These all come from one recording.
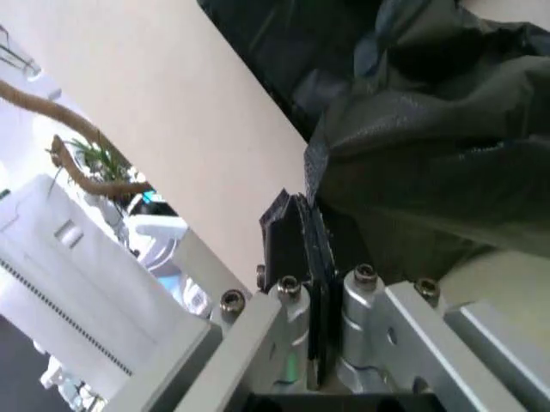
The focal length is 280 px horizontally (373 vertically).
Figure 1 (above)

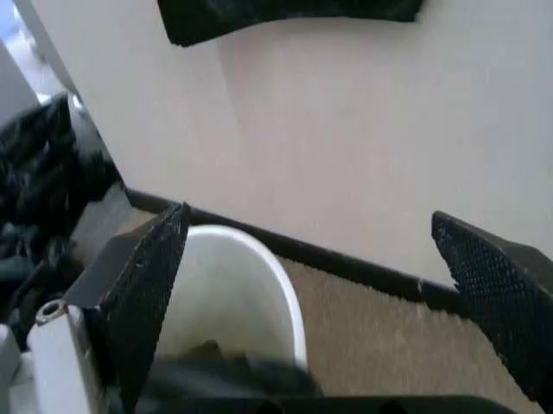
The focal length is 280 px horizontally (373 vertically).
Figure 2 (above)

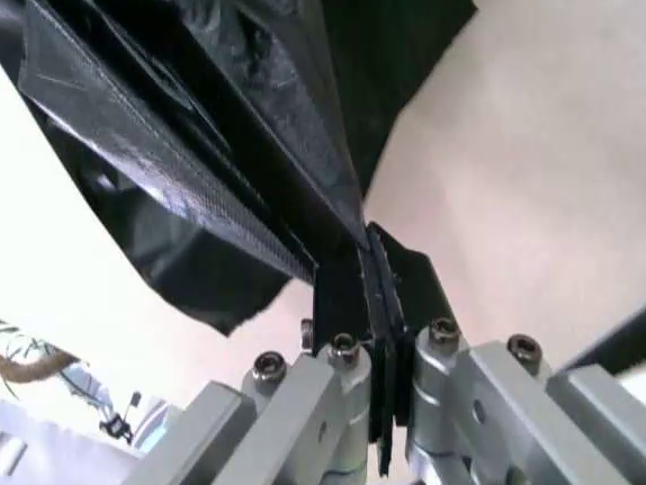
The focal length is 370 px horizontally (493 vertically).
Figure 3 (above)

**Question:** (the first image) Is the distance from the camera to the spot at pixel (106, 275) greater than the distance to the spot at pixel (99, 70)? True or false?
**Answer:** True

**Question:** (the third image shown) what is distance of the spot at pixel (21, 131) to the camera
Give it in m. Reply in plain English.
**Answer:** Maybe 0.389 m.

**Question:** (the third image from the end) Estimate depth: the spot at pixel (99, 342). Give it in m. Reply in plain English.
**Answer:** Estimated at 0.991 m.

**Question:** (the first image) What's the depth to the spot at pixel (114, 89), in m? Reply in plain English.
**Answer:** I'd estimate 0.595 m.

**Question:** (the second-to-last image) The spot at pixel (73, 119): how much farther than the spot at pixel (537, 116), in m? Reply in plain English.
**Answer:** Around 0.714 m deeper.

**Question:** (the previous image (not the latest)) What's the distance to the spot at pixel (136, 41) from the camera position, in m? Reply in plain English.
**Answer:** I'd estimate 0.488 m.

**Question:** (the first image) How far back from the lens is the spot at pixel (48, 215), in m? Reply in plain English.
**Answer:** Somewhere near 1.042 m.

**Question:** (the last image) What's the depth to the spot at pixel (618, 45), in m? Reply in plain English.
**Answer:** I'd estimate 0.287 m.

